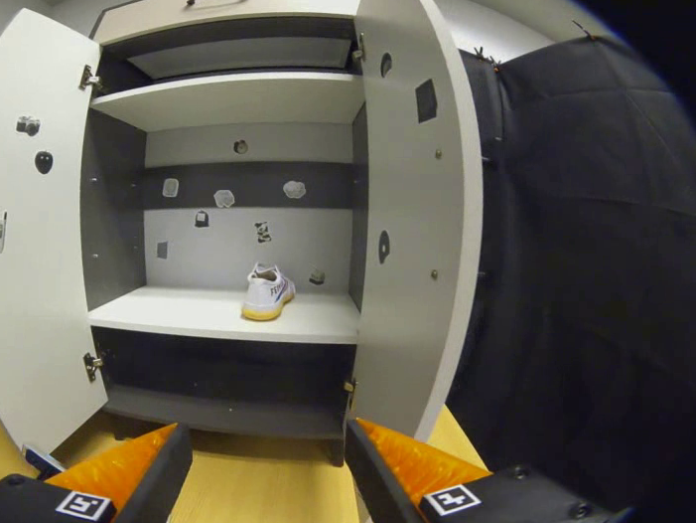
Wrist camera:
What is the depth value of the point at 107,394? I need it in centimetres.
Roughly 41.9 centimetres.
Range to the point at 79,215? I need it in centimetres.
The camera is 36.4 centimetres from the point at 79,215.
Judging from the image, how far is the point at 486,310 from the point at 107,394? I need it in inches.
Best guess: 44.6 inches.
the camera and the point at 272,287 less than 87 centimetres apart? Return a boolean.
true
